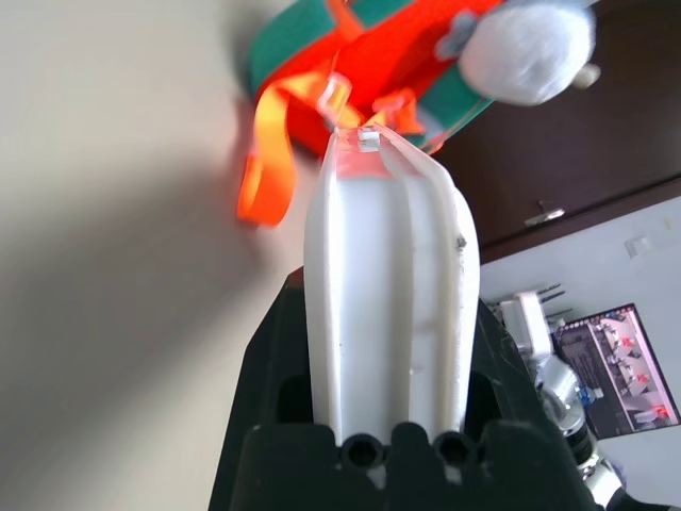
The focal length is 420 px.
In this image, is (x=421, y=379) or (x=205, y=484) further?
(x=205, y=484)

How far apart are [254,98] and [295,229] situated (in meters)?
0.124

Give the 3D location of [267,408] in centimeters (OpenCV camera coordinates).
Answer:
(-1.3, 2.6, 7.2)

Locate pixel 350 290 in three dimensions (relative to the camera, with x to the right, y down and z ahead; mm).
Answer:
(1, 5, 73)

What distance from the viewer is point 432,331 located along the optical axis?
0.073 metres

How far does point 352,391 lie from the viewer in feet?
0.245

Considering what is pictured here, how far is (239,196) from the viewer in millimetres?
309

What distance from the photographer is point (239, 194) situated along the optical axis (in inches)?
12.19

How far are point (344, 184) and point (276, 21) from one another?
1.131 feet

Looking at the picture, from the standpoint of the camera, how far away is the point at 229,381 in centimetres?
23.7

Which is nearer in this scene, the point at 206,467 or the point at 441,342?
the point at 441,342

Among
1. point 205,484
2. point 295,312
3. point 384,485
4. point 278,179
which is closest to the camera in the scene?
point 384,485

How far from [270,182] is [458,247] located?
0.842ft

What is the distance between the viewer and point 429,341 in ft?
0.240

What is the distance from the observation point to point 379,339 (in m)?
0.074

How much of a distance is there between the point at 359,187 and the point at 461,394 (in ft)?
0.134

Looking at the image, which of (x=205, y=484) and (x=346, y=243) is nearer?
(x=346, y=243)

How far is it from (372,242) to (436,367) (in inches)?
0.98

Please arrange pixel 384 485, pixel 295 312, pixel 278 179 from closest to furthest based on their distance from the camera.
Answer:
pixel 384 485, pixel 295 312, pixel 278 179

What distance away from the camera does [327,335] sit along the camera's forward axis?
7.1 centimetres

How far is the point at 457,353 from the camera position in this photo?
0.073 m

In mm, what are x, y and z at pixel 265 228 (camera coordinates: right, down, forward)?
(-59, -24, 324)
